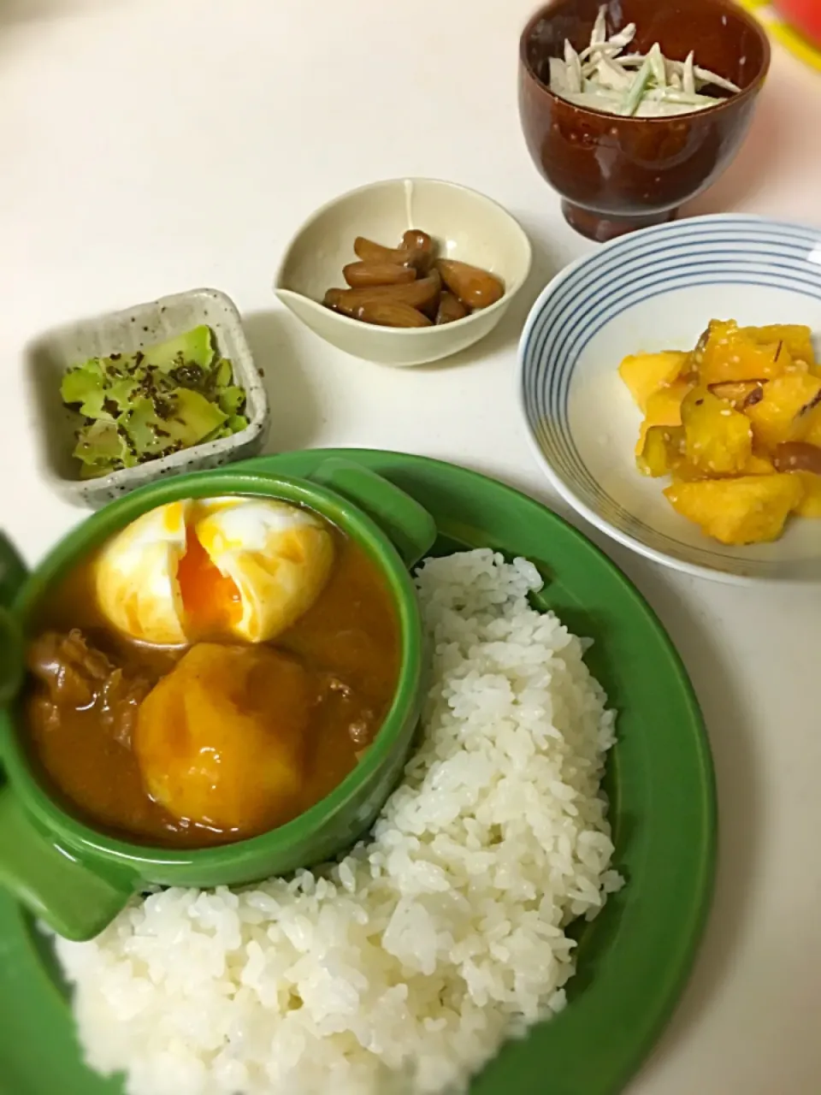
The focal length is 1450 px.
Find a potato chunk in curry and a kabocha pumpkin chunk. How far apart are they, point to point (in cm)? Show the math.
Potato chunk in curry: pixel (226, 737), depth: about 36.7 cm
Kabocha pumpkin chunk: pixel (738, 506), depth: about 43.0 cm
Gap across the image: about 15.6 cm
Depth gap = 43.0 - 36.7 = 6.3 cm
Total distance = sqrt(gap across the image^2 + depth gap^2) = sqrt(15.6^2 + 6.3^2) = 16.8 cm
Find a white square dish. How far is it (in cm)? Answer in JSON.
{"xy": [129, 342], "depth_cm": 49.3}
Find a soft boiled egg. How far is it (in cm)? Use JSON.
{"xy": [214, 571], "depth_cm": 40.0}
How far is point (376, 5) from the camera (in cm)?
64.3
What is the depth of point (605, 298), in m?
0.486
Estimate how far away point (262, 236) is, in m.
0.553
